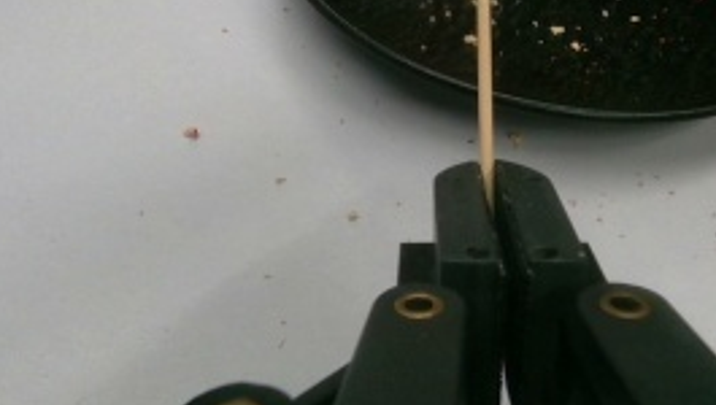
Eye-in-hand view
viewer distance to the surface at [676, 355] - 5.8 centimeters.
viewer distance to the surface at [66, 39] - 20.7 centimeters.
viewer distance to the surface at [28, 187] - 17.1 centimeters.
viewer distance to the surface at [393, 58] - 16.6 centimeters.
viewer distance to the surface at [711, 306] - 14.4 centimeters.
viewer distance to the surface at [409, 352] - 6.4 centimeters.
